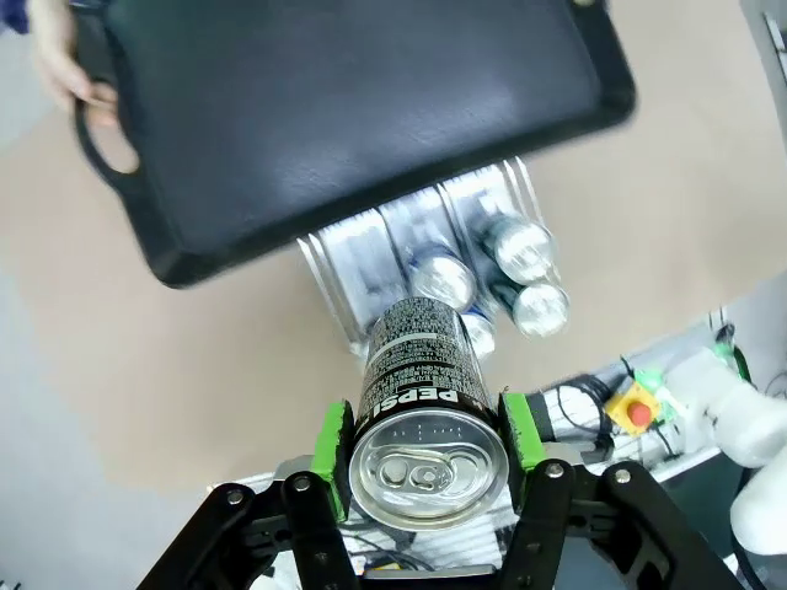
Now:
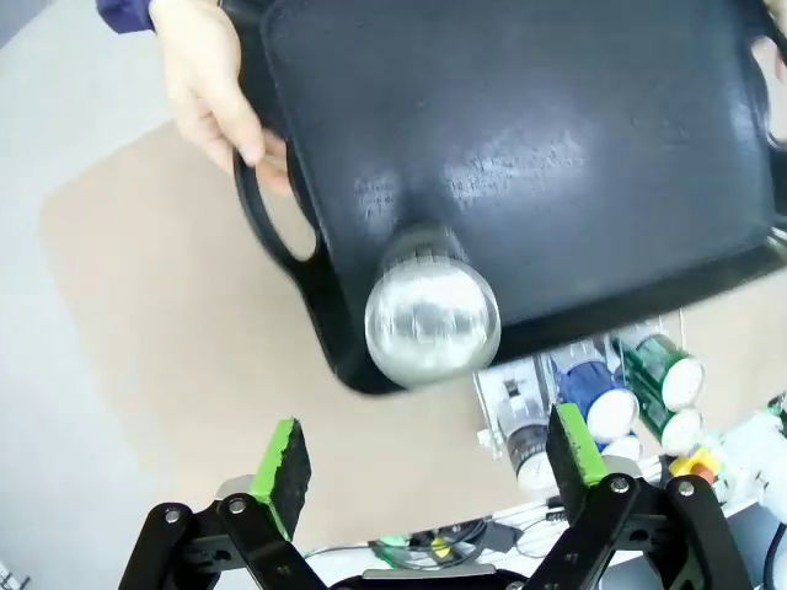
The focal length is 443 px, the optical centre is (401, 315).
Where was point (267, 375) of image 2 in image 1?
[156, 296]
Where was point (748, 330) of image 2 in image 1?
[653, 233]
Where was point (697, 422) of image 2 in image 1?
[559, 299]
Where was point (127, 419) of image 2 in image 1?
[51, 355]
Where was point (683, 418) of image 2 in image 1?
[537, 293]
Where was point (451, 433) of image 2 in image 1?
[326, 347]
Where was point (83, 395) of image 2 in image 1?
[17, 336]
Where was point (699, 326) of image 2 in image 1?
[586, 227]
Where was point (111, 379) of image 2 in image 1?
[37, 317]
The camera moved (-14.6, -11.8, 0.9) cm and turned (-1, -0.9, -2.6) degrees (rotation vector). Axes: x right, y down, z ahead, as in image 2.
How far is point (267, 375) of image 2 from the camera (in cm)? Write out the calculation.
In image 1: (156, 296)
Lens distortion: too large to triangulate
Estimated depth: about 50.7 cm
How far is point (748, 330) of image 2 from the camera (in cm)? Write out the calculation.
In image 1: (653, 233)
Lens distortion: too large to triangulate
Estimated depth: about 48.2 cm
